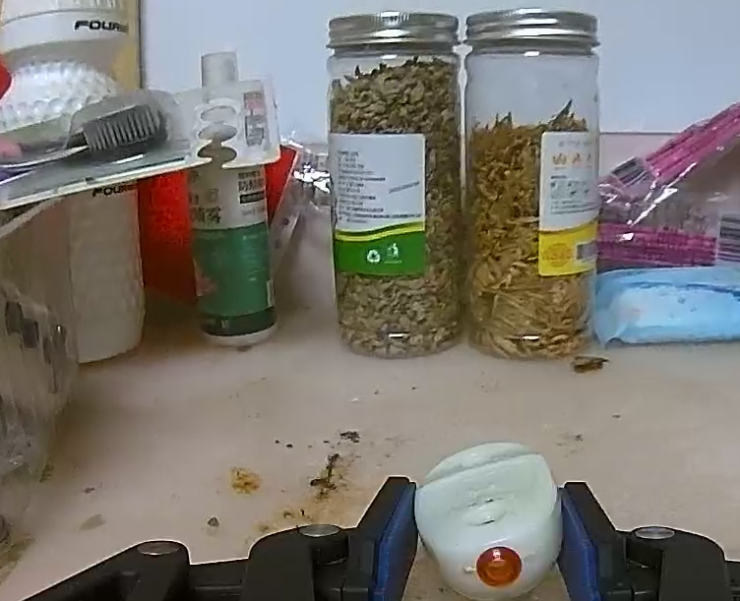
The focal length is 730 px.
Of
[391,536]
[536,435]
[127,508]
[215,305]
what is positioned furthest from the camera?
[215,305]

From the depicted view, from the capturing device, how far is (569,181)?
28.7 centimetres

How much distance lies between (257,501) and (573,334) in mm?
161

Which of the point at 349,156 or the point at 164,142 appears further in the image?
the point at 349,156

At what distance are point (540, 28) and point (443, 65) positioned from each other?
4.4 centimetres

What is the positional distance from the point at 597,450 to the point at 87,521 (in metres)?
0.163

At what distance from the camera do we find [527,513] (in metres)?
0.128

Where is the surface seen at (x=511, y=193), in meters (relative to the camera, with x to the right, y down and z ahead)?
(0.057, -0.044, 0.293)

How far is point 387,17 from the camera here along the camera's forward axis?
0.290m

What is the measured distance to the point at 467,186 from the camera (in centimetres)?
31.1

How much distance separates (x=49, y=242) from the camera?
0.819ft

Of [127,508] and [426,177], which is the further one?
[426,177]

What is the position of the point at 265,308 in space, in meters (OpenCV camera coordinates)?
(-0.051, 0.004, 0.352)

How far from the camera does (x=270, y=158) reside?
259 millimetres

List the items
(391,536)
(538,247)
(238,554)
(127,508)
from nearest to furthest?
(391,536) → (238,554) → (127,508) → (538,247)

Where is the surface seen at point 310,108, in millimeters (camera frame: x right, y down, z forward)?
(-40, -121, 456)

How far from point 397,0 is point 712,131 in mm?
215

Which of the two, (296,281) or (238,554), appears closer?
(238,554)

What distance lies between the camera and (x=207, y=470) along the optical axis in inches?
9.11

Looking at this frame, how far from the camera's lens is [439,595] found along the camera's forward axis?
6.42 inches

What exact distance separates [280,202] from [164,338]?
0.295ft

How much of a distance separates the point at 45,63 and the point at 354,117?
14.9 centimetres

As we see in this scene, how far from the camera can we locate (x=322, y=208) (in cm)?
37.5
